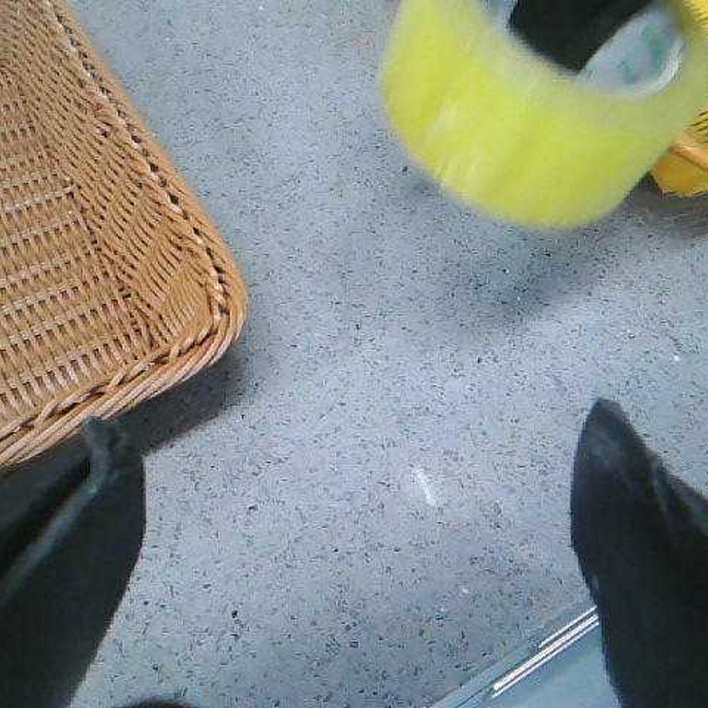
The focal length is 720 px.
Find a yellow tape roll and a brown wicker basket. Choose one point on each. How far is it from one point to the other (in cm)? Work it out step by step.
Yellow tape roll: pixel (540, 146), depth ≈ 22.7 cm
Brown wicker basket: pixel (71, 279), depth ≈ 35.2 cm
Offset in the image plane ≈ 20.2 cm
Depth offset = 35.2 − 22.7 = 12.5 cm
Straight-line distance = √(offset in the image plane² + depth offset²) = √(20.2² + 12.5²) = 23.8 cm
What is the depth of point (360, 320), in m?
0.36
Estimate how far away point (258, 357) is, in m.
0.35
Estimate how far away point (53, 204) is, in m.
0.38
